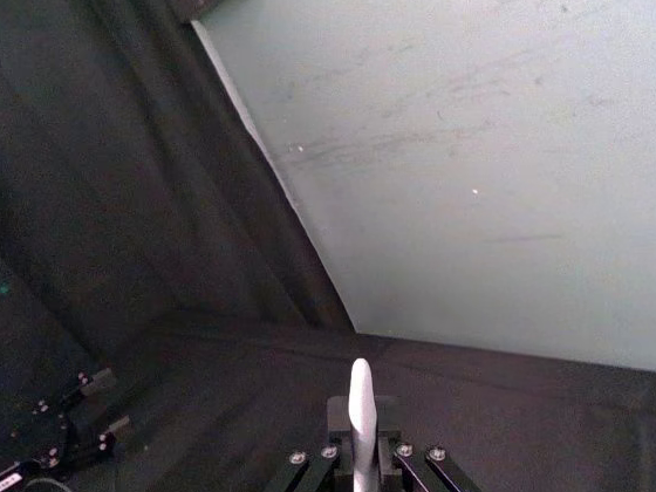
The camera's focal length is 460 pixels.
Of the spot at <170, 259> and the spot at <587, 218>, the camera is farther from the spot at <170, 259>.
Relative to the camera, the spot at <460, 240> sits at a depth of 0.79 m.
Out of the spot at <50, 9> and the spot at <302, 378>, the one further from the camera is the spot at <50, 9>.
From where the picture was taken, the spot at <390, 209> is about 0.85 m away.
